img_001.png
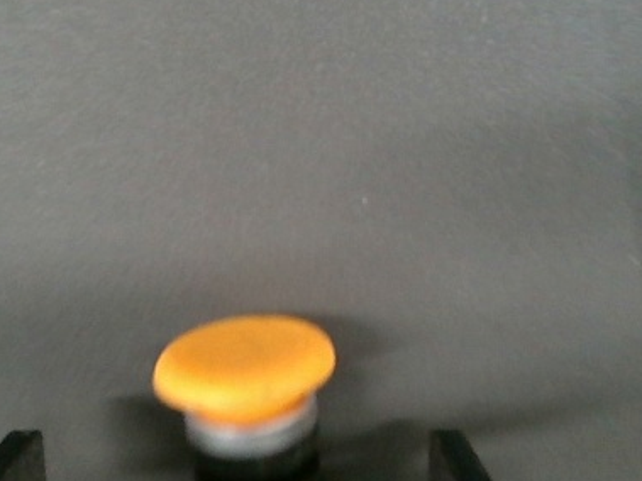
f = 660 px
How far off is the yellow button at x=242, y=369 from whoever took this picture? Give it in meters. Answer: About 0.144 m.
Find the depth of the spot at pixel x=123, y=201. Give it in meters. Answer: About 0.157 m.
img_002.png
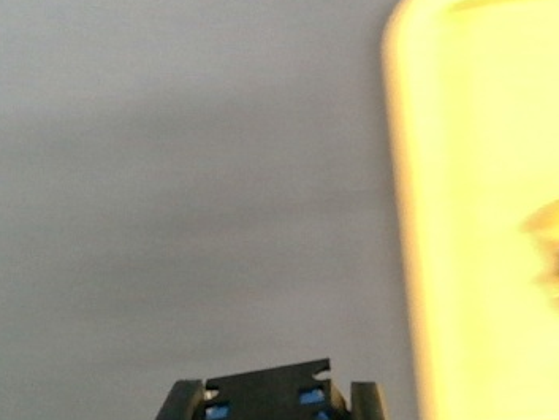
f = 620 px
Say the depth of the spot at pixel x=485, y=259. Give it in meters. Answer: About 0.375 m.
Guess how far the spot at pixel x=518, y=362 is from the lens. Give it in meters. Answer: About 0.406 m.
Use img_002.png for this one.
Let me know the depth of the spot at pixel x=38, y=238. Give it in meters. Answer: About 0.412 m.
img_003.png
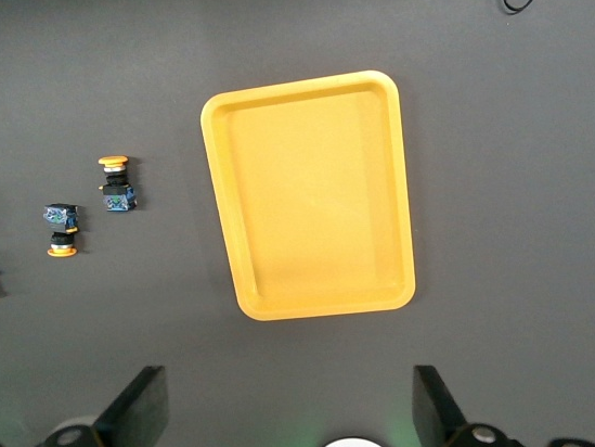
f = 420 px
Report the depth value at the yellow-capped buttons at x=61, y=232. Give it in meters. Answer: About 0.657 m.
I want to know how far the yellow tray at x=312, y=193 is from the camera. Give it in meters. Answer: About 0.610 m.
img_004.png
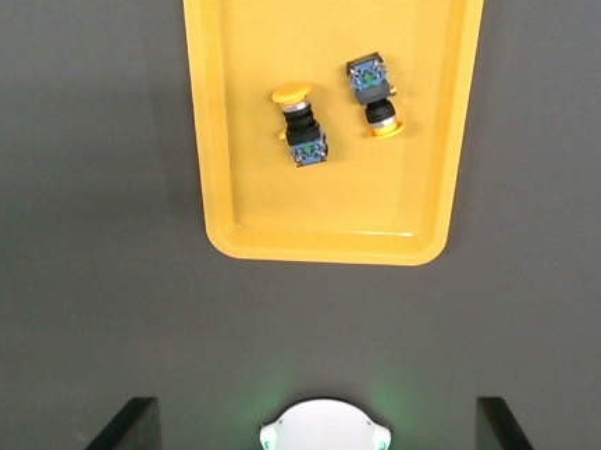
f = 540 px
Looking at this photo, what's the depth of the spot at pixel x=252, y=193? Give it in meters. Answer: About 0.609 m.
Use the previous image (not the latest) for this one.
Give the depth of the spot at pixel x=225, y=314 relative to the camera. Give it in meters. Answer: About 0.681 m.
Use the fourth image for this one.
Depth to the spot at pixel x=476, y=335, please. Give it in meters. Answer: About 0.686 m.
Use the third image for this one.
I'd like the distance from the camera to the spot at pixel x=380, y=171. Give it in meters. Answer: About 0.591 m.
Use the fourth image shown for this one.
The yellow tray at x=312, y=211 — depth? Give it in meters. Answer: About 0.615 m.
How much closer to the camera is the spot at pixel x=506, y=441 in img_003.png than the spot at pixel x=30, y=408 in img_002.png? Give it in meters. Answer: 0.380 m.
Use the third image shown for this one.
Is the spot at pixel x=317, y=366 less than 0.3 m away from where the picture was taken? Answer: Nope.
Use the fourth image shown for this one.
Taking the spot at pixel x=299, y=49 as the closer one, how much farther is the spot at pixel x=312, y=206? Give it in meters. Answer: About 0.085 m.
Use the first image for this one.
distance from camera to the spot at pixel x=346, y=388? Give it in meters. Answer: About 0.167 m.
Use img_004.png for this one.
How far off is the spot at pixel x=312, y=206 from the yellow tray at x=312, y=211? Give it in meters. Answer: About 0.007 m.
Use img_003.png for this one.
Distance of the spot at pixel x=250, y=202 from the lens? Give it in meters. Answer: About 0.623 m.
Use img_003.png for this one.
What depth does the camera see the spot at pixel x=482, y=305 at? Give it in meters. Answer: About 0.621 m.
